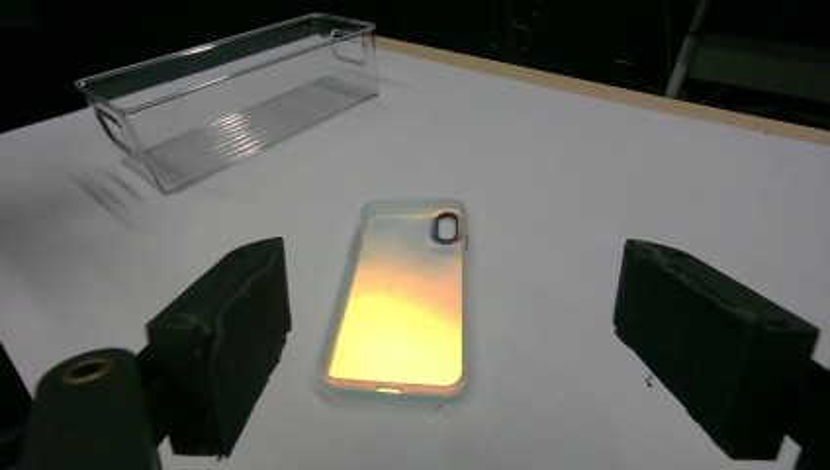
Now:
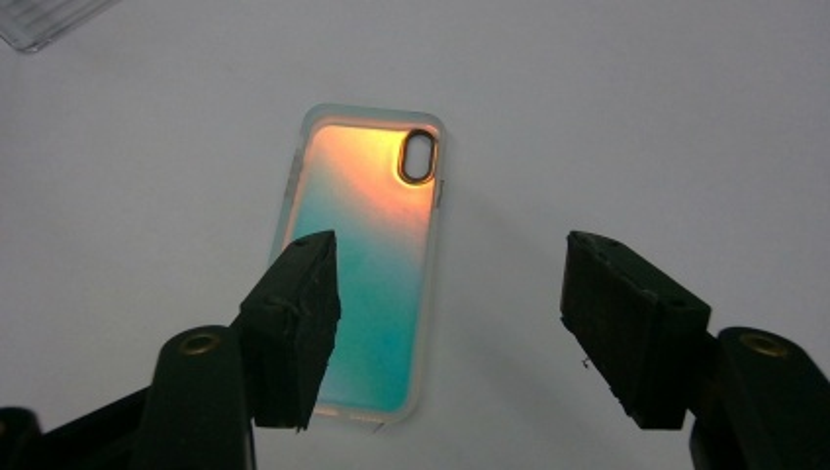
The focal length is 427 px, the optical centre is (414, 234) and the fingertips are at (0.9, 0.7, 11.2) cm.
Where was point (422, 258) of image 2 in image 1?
[455, 291]
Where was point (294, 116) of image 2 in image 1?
[355, 213]
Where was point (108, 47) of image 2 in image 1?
[224, 188]
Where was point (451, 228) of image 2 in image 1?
[480, 278]
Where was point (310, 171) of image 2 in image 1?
[365, 244]
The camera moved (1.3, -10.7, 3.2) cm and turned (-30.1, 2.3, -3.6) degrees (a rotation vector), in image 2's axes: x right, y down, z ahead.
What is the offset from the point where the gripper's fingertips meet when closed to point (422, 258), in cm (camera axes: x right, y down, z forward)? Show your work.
In image 1: (455, 291)
Lens distortion: small
Corrected for the turn = (455, 291) rotated by (30.1, -2.3, 3.6) degrees = (443, 60)
Shift in y = 60 - 258 = -198 px
Pixels from centre = 60 - 234 = -174 px
Depth = (focal length × move down - pixels from centre × move ahead) / shift = (427 × (-10.7) - (-174) × 3.2) / (-198) = (-4568.9 - (-556.8)) / (-198) = -4012.1 / (-198) = 20.3 cm
Right of the camera = (x - centre x) × depth / focal length = (422 - 414) × 20.3 / 427 = 0.4 cm
Down from the camera = (y - centre y) × depth / focal length = (258 - 234) × 20.3 / 427 = 1.1 cm
From the fingertips = (right, down, depth) - fingertips = (0.4, 1.1, 20.3) - (0.9, 0.7, 11.2) = (-0.5, 0.4, 9.1) cm
Between the fingers? no
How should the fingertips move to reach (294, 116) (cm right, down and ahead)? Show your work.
In image 1: (355, 213)
Lens distortion: small
Corrected for the turn = (355, 213) rotated by (30.1, -2.3, 3.6) degrees = (334, -49)
Shift in y = -49 - 116 = -165 px
Pixels from centre = -49 - 234 = -283 px
Depth = (focal length × move down - pixels from centre × move ahead) / shift = (427 × (-10.7) - (-283) × 3.2) / (-165) = (-4568.9 - (-905.6)) / (-165) = -3663.3 / (-165) = 22.2 cm
Right of the camera = (x - centre x) × depth / focal length = (294 - 414) × 22.2 / 427 = -6.2 cm
Down from the camera = (y - centre y) × depth / focal length = (116 - 234) × 22.2 / 427 = -6.1 cm
From the fingertips = (right, down, depth) - fingertips = (-6.2, -6.1, 22.2) - (0.9, 0.7, 11.2) = (-7.1, -6.8, 11.0) cm
Between the fingers? no
